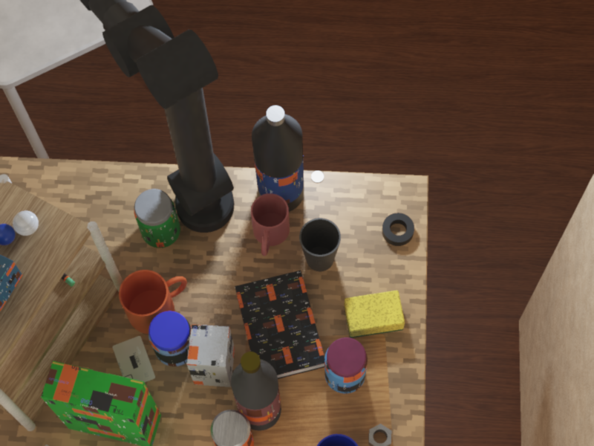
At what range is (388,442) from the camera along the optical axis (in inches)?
77.52

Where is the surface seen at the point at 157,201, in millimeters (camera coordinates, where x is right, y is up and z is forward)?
(-250, 39, 2050)

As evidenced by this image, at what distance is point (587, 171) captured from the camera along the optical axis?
10.309 ft

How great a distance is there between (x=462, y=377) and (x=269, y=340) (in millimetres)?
1017

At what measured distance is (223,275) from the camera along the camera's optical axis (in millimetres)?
2118

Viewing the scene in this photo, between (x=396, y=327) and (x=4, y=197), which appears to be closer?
(x=4, y=197)

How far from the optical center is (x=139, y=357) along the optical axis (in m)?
2.058

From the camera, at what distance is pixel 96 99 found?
3.259 m

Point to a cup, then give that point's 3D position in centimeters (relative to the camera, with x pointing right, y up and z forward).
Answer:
(320, 243), at (4.3, -3.8, 212.3)

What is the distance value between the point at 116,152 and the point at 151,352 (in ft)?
4.040

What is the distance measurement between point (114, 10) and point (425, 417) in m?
1.455

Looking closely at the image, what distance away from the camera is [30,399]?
2017 mm

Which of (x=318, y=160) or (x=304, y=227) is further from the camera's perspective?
(x=318, y=160)

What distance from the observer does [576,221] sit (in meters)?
2.304

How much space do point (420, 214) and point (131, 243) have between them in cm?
54.7

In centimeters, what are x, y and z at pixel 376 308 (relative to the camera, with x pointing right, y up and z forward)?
(14.3, -15.4, 204.5)

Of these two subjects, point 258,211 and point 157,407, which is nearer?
point 157,407

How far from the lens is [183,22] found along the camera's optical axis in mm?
3355
